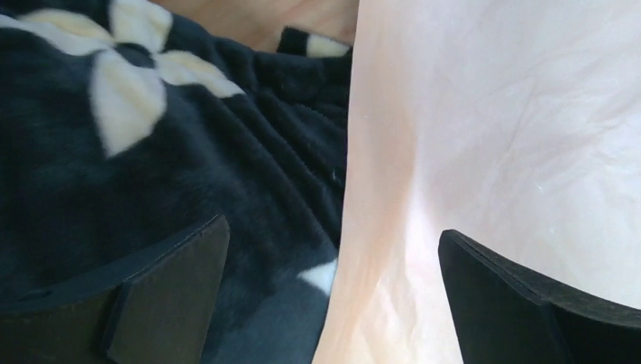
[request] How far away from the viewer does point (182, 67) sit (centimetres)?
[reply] ~23.7 centimetres
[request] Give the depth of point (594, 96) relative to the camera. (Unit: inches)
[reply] ~9.8 inches
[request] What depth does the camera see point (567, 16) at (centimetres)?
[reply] ~24.8 centimetres
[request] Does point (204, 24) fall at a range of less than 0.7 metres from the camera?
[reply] yep
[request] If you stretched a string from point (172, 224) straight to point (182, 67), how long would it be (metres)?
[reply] ~0.110 metres
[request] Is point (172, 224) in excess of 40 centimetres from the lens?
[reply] nope
